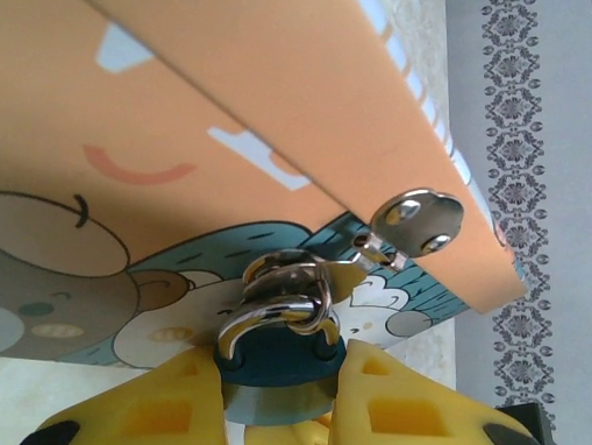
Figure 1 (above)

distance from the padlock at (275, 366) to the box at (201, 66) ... 0.056 metres
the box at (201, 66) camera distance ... 0.042 metres
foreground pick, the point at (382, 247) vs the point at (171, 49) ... The point at (171, 49)
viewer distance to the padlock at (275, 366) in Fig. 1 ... 0.081 metres
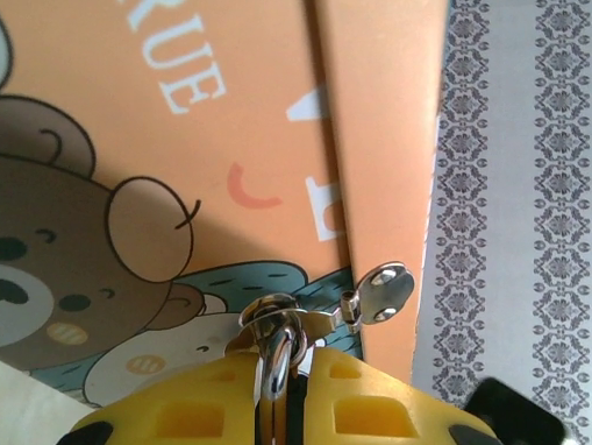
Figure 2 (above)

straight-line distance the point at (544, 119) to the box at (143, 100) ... 0.741 metres
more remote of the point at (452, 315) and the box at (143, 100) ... The point at (452, 315)
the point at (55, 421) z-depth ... 0.167 metres
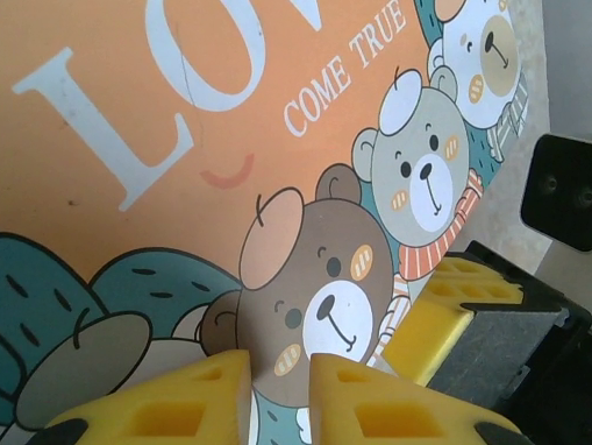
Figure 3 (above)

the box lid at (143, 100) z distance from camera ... 0.072 metres
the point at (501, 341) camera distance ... 0.157 metres
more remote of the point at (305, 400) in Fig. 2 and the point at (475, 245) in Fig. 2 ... The point at (475, 245) in Fig. 2
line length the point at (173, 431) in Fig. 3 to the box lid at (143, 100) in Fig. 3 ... 0.053 metres
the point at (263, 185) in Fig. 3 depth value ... 0.091 metres
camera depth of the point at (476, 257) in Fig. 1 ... 0.093 metres
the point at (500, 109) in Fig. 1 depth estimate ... 0.651 metres
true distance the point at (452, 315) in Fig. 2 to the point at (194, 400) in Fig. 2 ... 0.674 metres
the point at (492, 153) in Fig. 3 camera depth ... 0.153 metres
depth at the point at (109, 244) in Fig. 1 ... 0.062 metres
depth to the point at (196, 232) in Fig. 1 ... 0.064 metres
